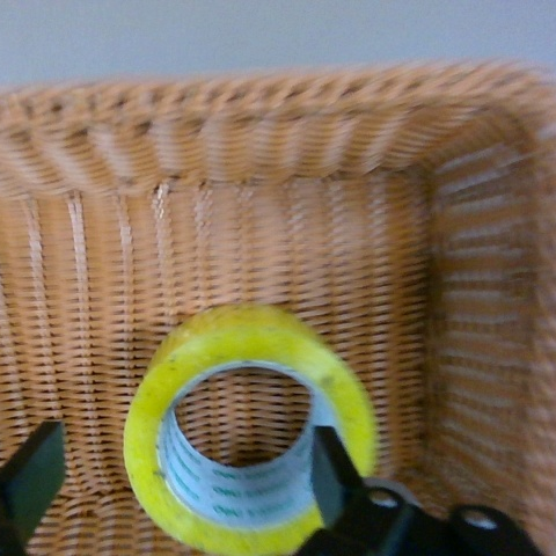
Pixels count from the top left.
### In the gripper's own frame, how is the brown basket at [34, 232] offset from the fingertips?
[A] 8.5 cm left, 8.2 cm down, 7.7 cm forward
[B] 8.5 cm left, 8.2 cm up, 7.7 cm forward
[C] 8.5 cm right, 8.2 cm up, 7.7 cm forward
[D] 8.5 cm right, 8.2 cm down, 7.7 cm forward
[B]

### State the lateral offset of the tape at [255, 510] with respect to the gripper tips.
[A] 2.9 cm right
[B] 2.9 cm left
[A]

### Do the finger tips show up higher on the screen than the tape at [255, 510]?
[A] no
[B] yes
[B]

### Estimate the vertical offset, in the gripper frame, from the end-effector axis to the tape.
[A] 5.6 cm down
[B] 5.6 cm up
[A]

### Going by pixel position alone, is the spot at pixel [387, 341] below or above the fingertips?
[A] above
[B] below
[A]

